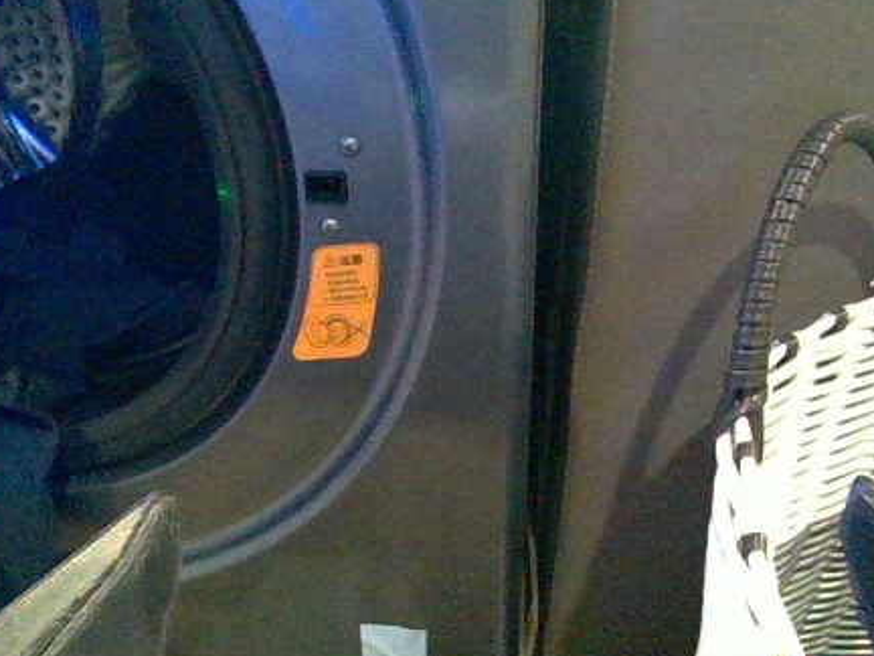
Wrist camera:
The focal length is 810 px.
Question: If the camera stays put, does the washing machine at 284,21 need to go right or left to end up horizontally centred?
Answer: right

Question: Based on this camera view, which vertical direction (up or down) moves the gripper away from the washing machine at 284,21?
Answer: down

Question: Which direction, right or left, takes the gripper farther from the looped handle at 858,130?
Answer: left

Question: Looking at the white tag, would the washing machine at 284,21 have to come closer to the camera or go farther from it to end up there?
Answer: farther

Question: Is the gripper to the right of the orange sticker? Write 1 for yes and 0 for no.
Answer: 1

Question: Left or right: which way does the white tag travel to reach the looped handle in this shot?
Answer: right

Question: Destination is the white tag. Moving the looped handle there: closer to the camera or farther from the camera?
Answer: farther

